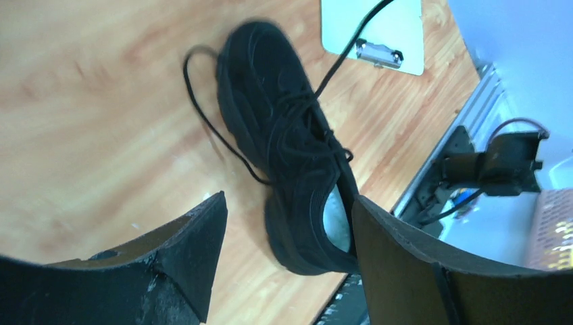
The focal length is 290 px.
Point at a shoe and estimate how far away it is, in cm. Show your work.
Location: (271, 112)
Opposite edges: (245, 23), (337, 272)
Apparent size = √((337 − 245)² + (272 − 23)²) = 265 px
True size ≈ 25.4 cm
Distance from the camera = focal length × true size ÷ apparent size = 290 × 25.4 ÷ 265 = 27.8 cm
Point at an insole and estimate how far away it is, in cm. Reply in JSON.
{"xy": [335, 219], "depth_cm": 30.0}
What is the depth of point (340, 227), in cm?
30.2
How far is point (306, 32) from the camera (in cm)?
37.8
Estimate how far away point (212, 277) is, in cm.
12.4
